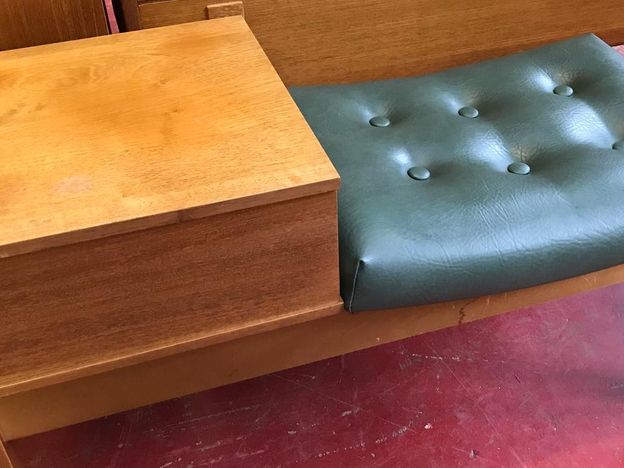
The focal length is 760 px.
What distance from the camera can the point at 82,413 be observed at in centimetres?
87

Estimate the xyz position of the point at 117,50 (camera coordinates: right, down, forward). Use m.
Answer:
(-0.24, -0.23, 0.97)

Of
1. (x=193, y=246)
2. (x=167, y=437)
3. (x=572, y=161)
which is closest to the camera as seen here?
(x=193, y=246)

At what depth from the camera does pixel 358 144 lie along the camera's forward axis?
1.02m

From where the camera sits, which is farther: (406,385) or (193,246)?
(406,385)

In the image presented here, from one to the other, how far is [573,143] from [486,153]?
4.7 inches

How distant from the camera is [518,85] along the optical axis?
1.16 metres

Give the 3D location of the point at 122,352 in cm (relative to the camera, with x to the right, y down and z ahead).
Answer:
(-20, 12, 79)

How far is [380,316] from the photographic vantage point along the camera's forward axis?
0.91 metres

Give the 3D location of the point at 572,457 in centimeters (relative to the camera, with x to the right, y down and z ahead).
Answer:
(39, 34, 112)

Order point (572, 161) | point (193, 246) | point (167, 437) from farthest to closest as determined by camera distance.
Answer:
point (167, 437)
point (572, 161)
point (193, 246)

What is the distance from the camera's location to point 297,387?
4.15ft

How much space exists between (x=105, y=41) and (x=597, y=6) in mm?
909

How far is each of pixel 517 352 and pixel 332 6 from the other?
660 mm

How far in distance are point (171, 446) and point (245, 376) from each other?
343 millimetres

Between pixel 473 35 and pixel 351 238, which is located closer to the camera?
pixel 351 238

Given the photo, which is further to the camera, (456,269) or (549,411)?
(549,411)

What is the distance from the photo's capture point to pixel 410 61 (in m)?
1.33

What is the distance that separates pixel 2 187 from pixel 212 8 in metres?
0.52

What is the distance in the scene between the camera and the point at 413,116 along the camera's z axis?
1.10 metres

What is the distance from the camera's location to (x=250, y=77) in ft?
2.97

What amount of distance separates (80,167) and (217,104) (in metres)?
0.17

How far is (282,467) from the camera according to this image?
1133 millimetres
